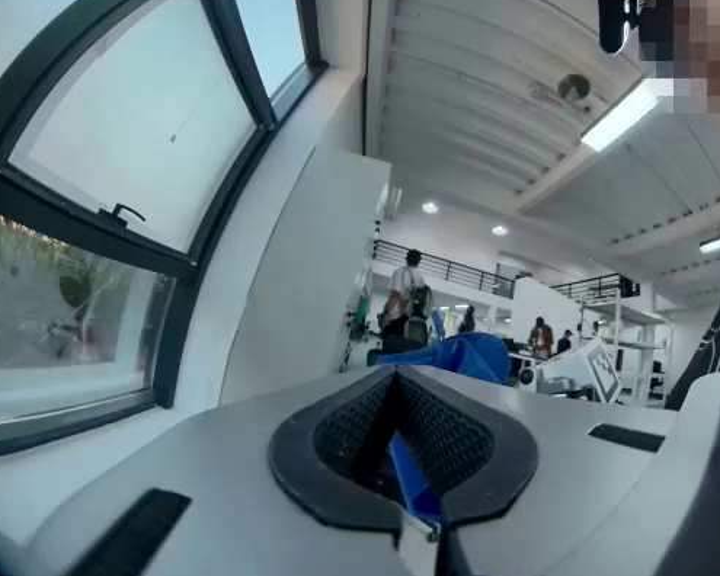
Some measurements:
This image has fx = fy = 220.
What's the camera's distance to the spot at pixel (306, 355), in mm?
927

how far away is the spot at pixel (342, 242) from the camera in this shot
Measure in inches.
38.3

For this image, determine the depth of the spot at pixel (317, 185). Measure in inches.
39.6

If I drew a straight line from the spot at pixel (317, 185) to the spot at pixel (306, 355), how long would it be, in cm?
78.8

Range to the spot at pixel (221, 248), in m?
0.970

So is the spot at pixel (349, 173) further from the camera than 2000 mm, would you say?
No

